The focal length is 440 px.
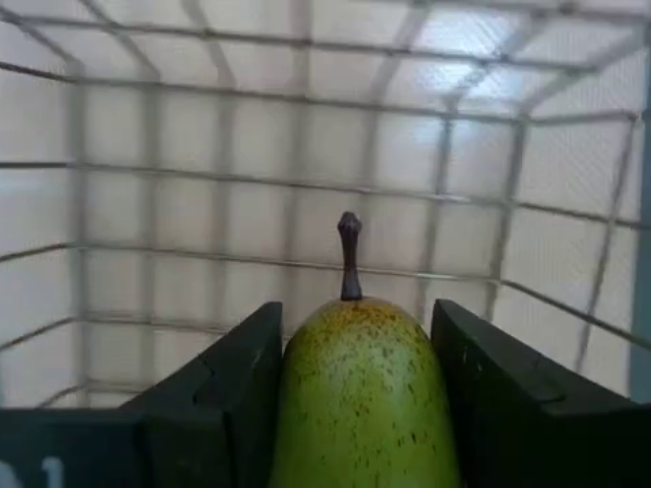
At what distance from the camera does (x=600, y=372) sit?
0.18m

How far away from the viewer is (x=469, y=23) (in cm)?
15.6

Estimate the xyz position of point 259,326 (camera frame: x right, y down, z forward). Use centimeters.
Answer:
(-1.4, 1.7, 8.9)

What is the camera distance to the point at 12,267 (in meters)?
0.17

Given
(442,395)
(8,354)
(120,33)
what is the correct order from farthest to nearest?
(8,354)
(120,33)
(442,395)

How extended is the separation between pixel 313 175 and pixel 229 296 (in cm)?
5.7

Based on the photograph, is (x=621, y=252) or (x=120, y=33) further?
(x=621, y=252)

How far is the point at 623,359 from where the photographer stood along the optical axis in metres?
0.18

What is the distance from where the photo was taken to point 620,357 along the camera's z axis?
18.2cm

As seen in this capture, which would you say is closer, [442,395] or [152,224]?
[442,395]

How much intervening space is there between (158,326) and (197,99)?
8.9 centimetres

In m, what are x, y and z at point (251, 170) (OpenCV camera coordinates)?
(-0.027, -0.027, 0.160)

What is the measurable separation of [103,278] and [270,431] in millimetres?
116

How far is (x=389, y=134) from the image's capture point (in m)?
0.16

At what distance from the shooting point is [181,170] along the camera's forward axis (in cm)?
15.8

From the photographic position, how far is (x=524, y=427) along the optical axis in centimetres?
6.5

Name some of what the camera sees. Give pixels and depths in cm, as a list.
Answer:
- pear (362,393): 7.8 cm

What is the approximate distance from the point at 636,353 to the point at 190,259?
7.23 inches
